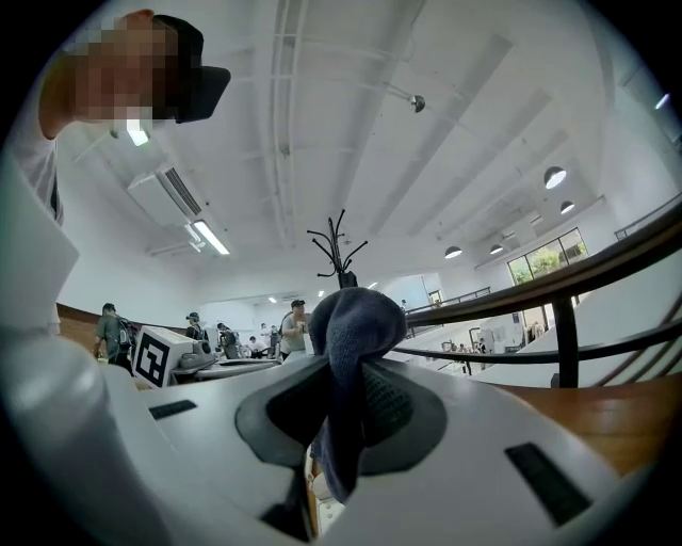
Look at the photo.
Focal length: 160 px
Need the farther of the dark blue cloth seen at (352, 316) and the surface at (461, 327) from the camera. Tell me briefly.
Probably the surface at (461, 327).
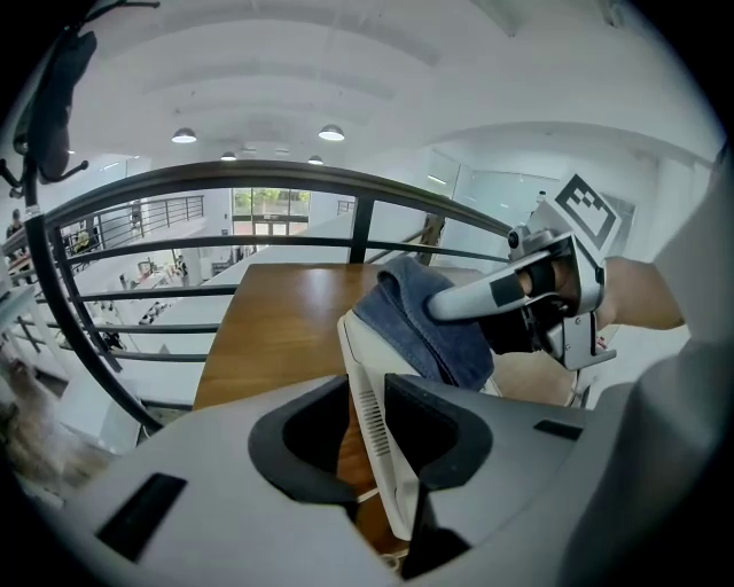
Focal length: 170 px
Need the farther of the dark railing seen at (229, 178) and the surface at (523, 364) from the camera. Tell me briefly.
Probably the dark railing seen at (229, 178).
